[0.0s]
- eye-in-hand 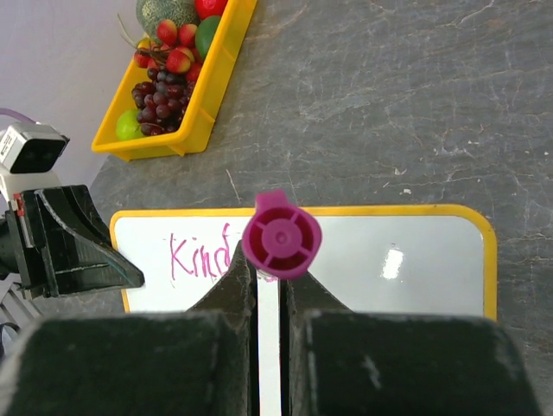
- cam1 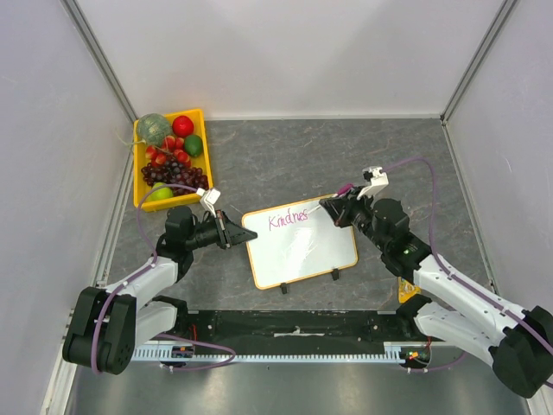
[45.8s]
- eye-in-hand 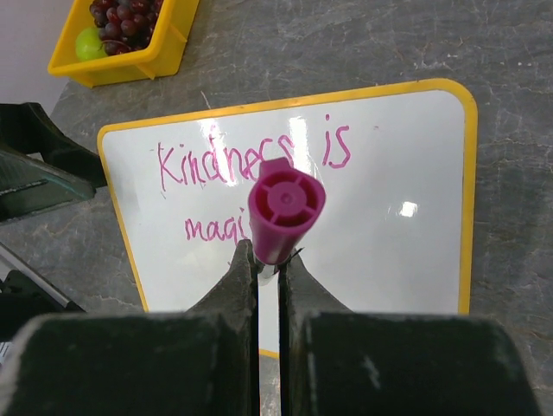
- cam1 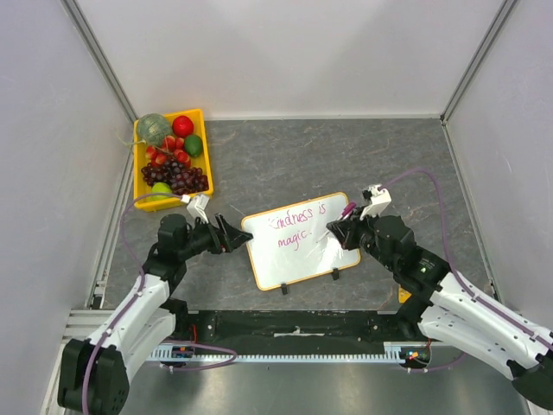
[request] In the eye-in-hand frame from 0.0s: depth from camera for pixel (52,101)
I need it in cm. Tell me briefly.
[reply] Estimated at 64.7 cm.
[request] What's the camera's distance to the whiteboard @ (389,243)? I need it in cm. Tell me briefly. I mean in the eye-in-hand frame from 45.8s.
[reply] Close to 21.5 cm.
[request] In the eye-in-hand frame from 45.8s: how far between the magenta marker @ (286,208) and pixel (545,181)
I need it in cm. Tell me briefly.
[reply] My estimate is 29.8 cm.
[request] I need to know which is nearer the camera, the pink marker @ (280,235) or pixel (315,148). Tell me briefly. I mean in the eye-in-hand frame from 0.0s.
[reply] The pink marker @ (280,235) is nearer the lens.
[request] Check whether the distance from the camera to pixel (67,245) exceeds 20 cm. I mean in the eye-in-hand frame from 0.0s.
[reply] yes
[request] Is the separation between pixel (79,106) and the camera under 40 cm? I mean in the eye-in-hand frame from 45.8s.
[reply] no
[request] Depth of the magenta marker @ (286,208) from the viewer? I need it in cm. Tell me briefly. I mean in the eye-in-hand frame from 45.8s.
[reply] The magenta marker @ (286,208) sits about 6.1 cm away.
